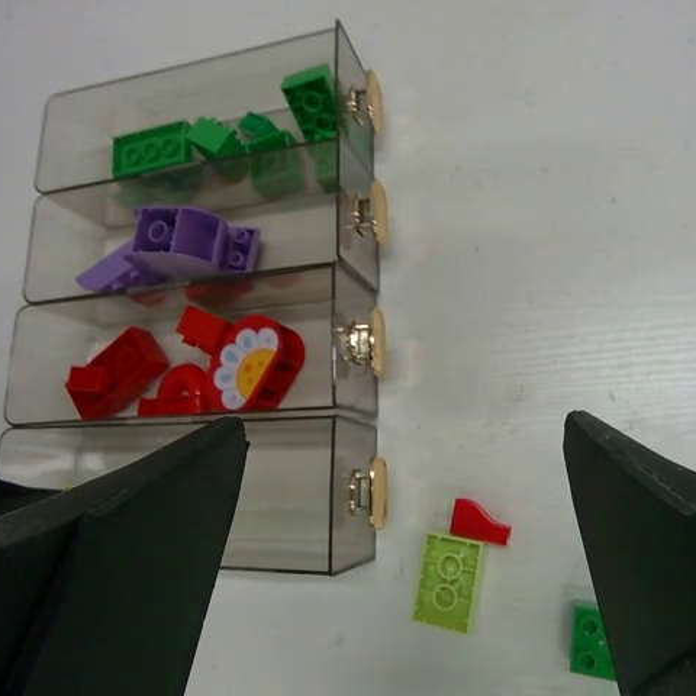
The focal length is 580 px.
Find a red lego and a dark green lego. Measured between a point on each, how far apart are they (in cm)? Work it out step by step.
Red lego: at (473, 522), depth ≈ 31.2 cm
Dark green lego: at (154, 148), depth ≈ 42.0 cm
Difference across the image ≈ 33.2 cm
Depth difference = 42.0 - 31.2 = 10.8 cm
Total distance = √(difference across the image² + depth difference²) = √(33.2² + 10.8²) = 34.9 cm
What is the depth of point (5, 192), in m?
0.477
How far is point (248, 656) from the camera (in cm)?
34.2
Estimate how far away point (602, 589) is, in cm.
12.0
